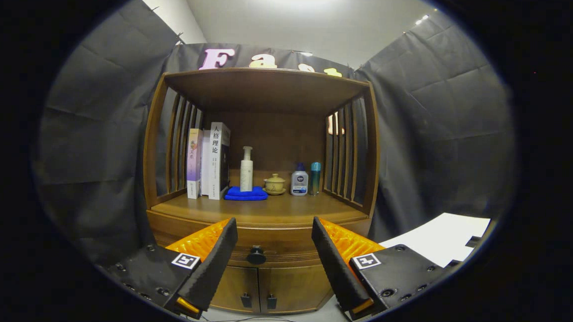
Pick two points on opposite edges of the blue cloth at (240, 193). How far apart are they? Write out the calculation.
Actual size ≈ 12.5 cm
Endpoints: (226, 193), (266, 193)
Apparent size = 266 - 226 = 40 px
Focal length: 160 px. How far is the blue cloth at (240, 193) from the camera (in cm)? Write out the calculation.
Distance = focal length × actual size / apparent size = 160 × 12.5 / 40 = 50.0 cm
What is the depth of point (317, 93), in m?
0.440
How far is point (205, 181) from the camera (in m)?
0.477
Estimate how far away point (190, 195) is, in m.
0.431
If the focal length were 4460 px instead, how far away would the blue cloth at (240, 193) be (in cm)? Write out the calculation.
Distance = focal length × actual size / apparent size = 4460 × 12.5 / 40 = 1393.8 cm
